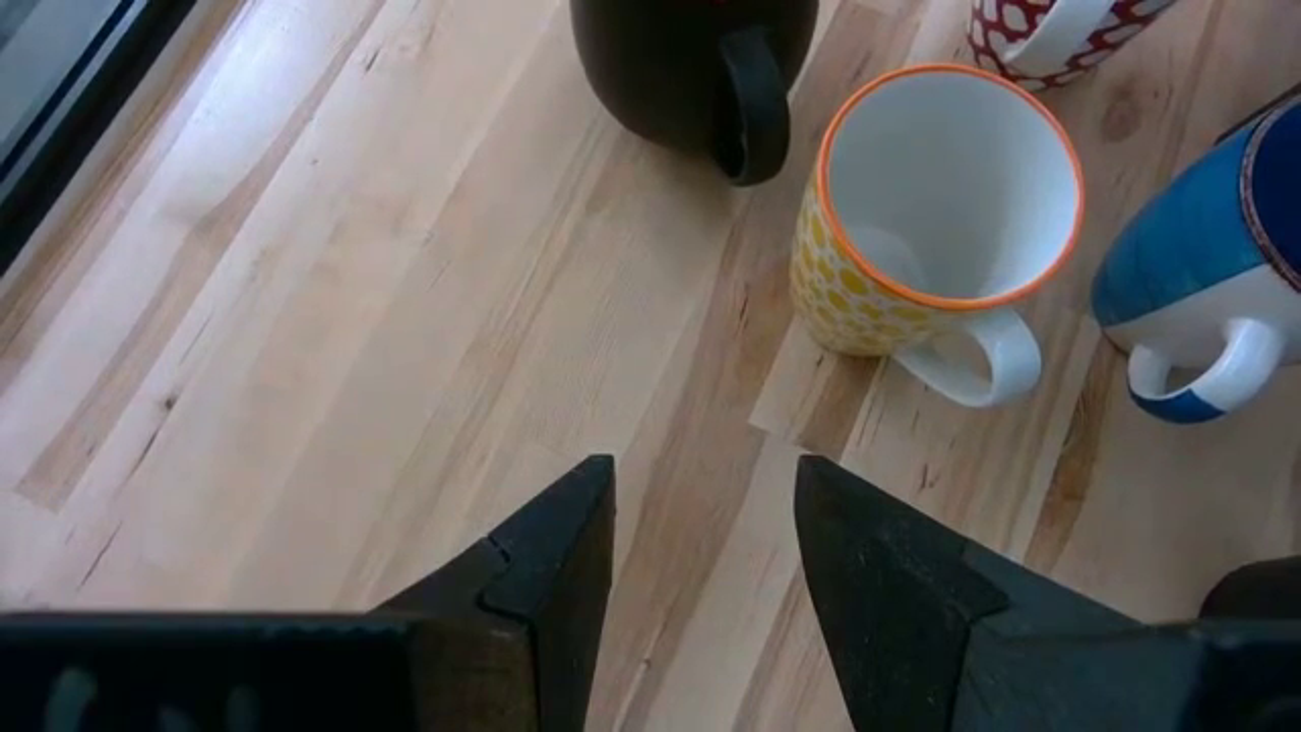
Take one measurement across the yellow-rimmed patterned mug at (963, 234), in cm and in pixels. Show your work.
Actual size ≈ 8.1 cm
Edge pixels: (808, 190), (1062, 263)
Size in the image = √((1062 − 808)² + (263 − 190)²) = 264 px
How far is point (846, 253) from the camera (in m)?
0.206
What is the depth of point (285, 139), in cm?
33.5
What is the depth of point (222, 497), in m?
0.297
